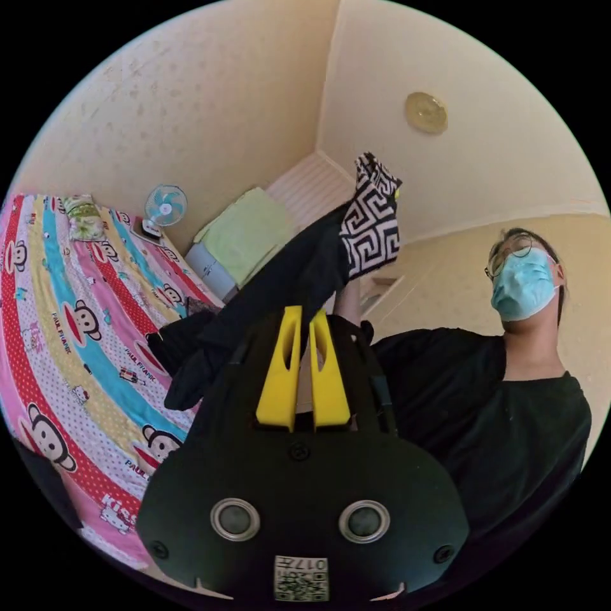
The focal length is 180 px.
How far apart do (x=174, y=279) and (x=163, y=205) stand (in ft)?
2.181

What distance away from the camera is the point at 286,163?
2201mm

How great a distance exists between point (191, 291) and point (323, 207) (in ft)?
7.746

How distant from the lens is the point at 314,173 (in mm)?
2495

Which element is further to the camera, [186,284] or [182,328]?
[186,284]

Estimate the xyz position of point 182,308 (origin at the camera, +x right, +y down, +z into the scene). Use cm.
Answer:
(-83.5, -2.6, 102.9)

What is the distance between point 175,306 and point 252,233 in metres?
1.697

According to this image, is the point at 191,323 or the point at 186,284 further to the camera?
the point at 186,284

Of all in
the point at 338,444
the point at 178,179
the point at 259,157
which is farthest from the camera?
the point at 259,157

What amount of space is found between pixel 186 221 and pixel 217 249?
0.587 meters

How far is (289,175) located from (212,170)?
4.860ft

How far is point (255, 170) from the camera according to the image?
1903 millimetres

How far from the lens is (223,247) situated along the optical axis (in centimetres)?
223.2

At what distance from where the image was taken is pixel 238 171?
5.584 ft

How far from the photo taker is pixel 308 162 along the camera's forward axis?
244.3cm

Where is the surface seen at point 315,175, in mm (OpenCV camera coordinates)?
(118, -2290, 2503)

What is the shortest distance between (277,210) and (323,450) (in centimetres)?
277.1

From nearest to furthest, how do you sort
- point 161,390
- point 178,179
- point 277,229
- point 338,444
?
point 338,444 < point 161,390 < point 178,179 < point 277,229

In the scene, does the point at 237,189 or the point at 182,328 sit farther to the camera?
the point at 237,189

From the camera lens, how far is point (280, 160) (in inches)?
81.35

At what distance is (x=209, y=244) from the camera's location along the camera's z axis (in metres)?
2.184

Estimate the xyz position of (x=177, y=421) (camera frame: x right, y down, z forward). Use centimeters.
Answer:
(-50.3, 41.9, 50.3)

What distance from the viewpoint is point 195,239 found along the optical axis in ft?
6.989
